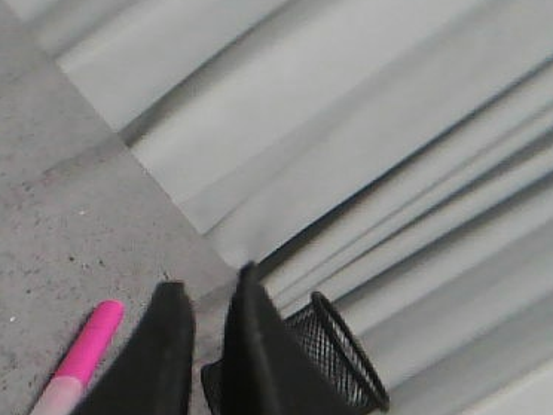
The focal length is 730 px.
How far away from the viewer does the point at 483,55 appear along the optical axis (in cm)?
75.1

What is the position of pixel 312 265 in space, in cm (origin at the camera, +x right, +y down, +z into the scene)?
(4.0, 6.4, 83.6)

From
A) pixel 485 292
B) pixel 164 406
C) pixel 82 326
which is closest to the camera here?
pixel 164 406

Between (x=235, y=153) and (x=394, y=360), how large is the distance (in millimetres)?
608

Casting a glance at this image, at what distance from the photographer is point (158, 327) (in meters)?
0.092

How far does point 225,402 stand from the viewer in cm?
10.2

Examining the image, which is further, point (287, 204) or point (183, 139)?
point (287, 204)

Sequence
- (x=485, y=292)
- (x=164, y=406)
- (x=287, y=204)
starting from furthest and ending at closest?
(x=485, y=292)
(x=287, y=204)
(x=164, y=406)

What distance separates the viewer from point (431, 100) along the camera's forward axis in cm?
76.8

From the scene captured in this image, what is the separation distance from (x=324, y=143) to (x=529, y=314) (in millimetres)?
391

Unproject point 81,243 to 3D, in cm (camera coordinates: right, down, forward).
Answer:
(-12.4, 2.3, 46.3)

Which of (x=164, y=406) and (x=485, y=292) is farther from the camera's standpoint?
(x=485, y=292)

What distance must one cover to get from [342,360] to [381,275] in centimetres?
43.7

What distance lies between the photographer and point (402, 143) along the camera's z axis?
2.586 feet

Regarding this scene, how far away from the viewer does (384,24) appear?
66.8cm

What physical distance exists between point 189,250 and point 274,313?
1.954ft

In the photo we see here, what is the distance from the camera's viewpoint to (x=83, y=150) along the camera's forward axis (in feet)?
1.859

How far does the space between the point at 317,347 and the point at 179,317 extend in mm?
402

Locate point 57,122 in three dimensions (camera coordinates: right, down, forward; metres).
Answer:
(-0.168, -0.064, 0.548)

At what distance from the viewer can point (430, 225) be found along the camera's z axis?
867 mm

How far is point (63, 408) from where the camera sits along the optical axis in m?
0.293

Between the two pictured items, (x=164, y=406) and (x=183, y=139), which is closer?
(x=164, y=406)

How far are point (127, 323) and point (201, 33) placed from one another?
276 millimetres
